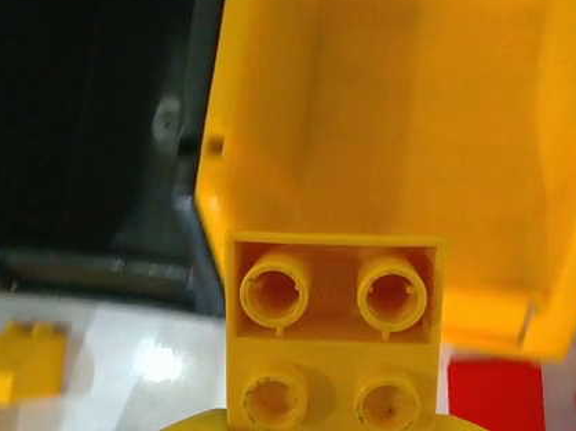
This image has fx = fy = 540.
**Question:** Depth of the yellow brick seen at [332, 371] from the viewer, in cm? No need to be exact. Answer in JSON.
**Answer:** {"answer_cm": 8}

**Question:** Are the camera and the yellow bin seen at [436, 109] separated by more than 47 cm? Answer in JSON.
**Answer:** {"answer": false}

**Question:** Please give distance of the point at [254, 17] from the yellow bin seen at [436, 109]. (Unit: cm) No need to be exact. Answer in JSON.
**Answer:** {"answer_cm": 9}

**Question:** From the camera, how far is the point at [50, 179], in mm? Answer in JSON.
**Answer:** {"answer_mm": 260}

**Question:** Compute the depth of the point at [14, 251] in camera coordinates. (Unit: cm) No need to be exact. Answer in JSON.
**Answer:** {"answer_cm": 23}

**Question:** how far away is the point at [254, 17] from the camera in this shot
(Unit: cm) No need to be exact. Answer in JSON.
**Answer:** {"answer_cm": 18}

